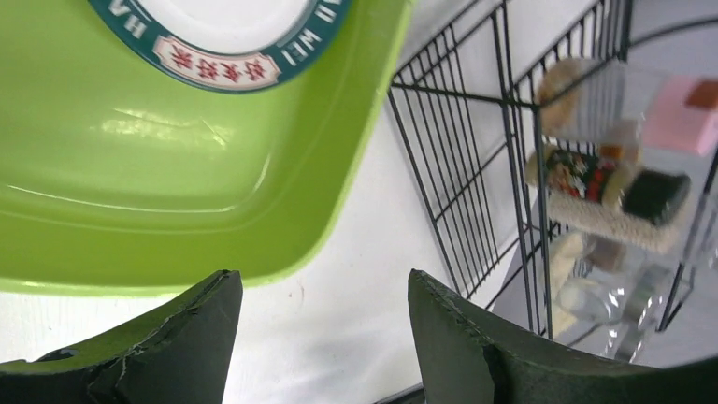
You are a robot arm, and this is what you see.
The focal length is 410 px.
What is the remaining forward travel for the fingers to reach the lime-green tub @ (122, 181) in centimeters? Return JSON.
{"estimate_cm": 13.0}

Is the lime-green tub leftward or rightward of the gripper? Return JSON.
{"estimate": "left"}

